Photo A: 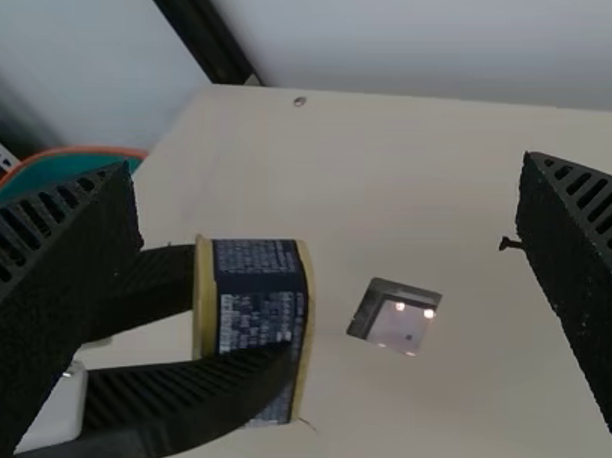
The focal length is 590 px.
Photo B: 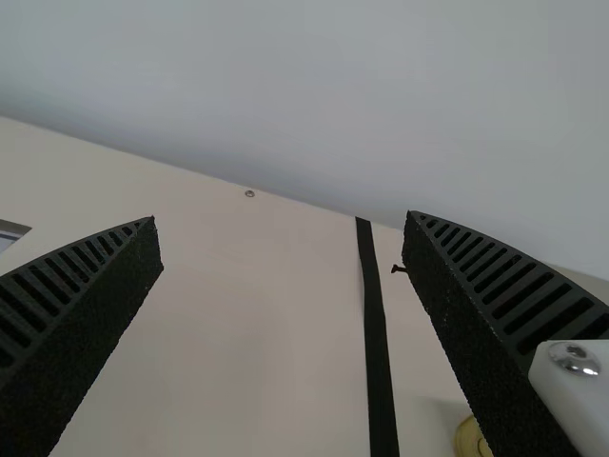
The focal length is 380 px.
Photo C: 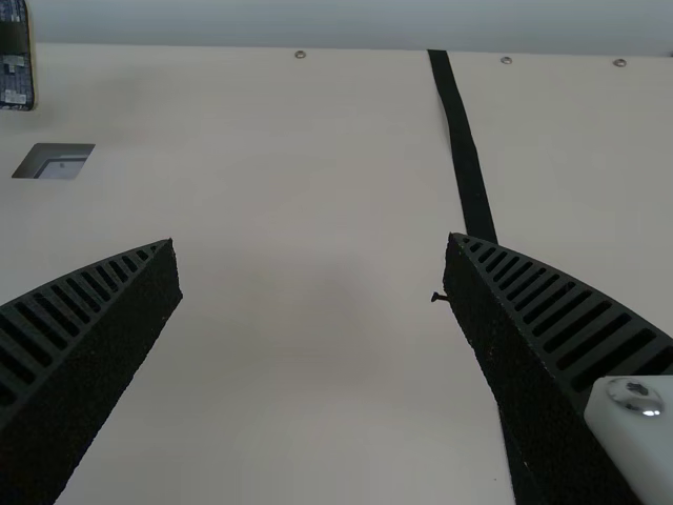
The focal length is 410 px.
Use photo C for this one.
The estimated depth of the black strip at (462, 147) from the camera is 0.41 m.
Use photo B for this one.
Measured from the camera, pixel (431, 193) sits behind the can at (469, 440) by 0.27 m.
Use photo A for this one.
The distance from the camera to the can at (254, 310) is 0.25 m.
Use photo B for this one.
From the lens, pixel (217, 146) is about 0.58 m away.
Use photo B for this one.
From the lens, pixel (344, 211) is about 0.61 m away.
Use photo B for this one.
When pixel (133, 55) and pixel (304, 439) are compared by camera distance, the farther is pixel (133, 55).
